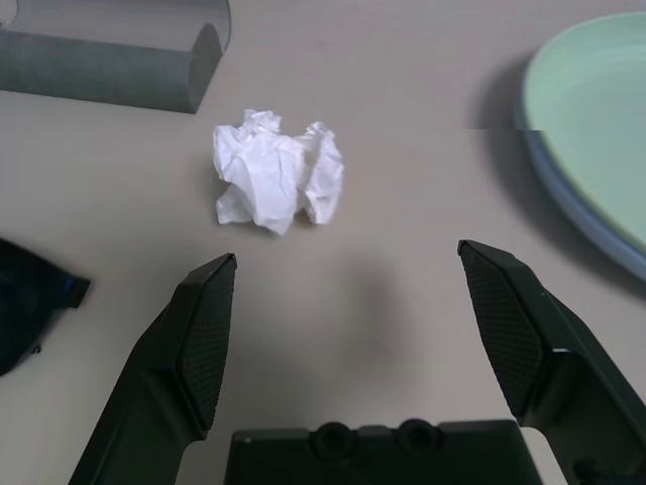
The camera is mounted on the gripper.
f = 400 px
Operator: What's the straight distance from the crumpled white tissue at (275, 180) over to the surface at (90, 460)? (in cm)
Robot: 12.2 cm.
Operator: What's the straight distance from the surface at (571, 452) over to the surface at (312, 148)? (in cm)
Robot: 13.8 cm.
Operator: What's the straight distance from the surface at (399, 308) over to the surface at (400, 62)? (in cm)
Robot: 17.0 cm.
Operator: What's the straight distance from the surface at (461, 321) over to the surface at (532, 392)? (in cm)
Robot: 9.1 cm.
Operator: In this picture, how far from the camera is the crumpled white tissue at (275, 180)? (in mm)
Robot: 168 mm.
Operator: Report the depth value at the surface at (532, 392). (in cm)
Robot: 7.8 cm.
